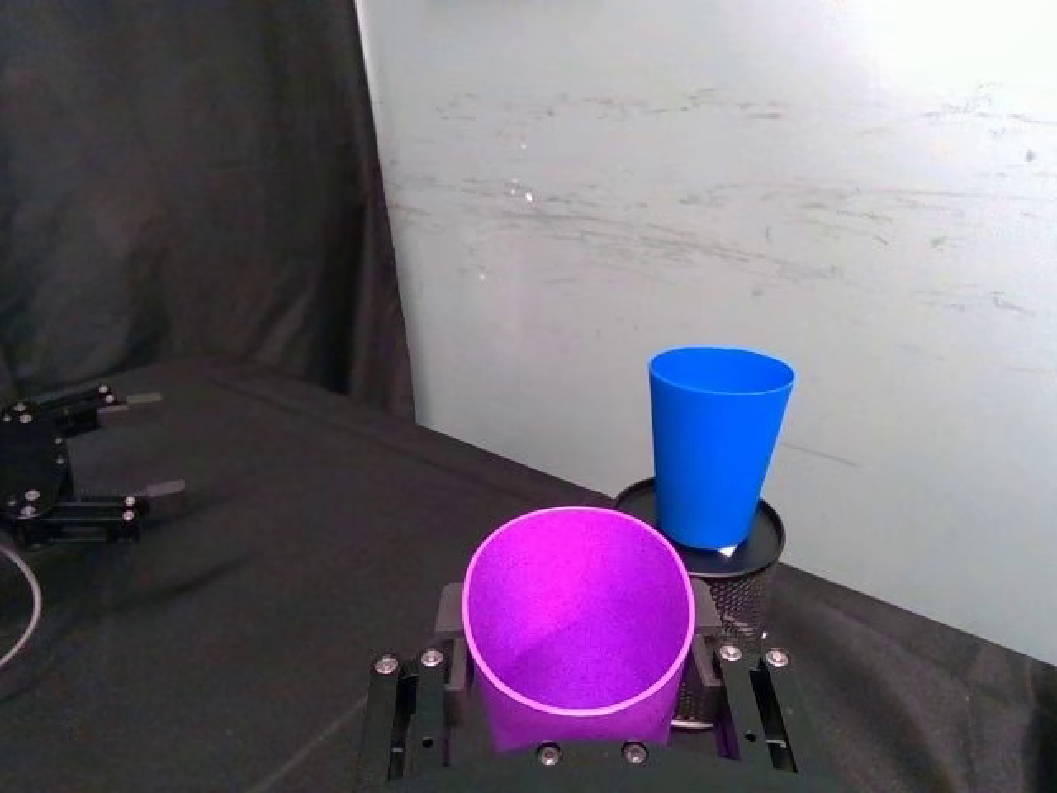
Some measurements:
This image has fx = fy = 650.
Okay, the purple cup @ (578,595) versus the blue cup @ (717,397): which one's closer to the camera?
purple cup
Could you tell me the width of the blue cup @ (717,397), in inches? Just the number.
2.0
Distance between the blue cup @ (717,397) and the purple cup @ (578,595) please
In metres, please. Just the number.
0.125
